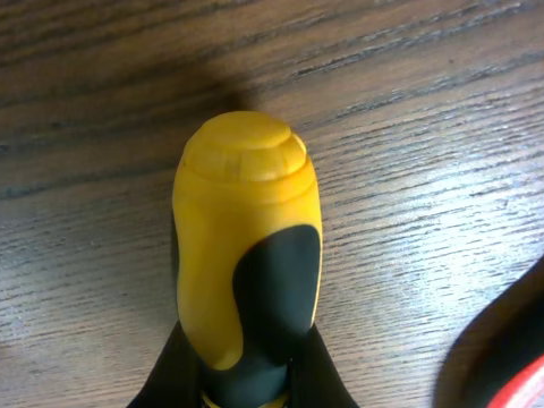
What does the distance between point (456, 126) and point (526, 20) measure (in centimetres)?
2.3

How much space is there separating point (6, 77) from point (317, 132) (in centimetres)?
7.0

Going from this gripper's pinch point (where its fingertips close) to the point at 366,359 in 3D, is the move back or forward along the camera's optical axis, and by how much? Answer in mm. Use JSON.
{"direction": "forward", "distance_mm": 19}

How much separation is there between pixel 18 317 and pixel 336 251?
9.3 centimetres

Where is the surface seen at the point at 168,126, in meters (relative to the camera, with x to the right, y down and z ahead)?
(-0.024, -0.018, 0.081)

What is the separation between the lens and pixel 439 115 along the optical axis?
0.084m

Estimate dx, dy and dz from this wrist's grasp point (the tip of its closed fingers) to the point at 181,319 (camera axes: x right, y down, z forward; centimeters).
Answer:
(-1.0, -1.3, -2.6)

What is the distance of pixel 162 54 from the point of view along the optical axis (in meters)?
0.075

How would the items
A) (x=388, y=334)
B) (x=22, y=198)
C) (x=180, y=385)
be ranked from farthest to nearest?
1. (x=388, y=334)
2. (x=22, y=198)
3. (x=180, y=385)

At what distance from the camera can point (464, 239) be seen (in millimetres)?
97

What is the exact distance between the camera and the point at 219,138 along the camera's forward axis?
0.214 feet

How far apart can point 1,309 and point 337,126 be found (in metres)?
0.106

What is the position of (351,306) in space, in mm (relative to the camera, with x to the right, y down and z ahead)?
(22, 29, 105)

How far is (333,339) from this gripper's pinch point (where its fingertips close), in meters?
0.030

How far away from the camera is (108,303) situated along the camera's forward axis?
10.1 centimetres

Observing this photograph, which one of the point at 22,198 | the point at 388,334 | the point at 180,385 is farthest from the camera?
the point at 388,334

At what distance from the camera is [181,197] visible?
0.216 feet

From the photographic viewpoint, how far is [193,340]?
68mm

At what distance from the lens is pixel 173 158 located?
0.277 ft

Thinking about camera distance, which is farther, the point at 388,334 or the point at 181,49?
the point at 388,334

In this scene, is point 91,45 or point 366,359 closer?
point 91,45

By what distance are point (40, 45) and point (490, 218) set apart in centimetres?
11.1

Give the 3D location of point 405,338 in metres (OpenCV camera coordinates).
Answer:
(0.039, 0.039, 0.110)

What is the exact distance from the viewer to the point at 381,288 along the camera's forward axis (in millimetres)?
102

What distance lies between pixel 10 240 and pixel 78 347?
0.127 feet

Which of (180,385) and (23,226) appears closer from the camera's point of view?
(180,385)

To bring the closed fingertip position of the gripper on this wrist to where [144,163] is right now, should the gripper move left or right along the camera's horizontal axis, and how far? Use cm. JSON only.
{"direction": "left", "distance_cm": 2.3}
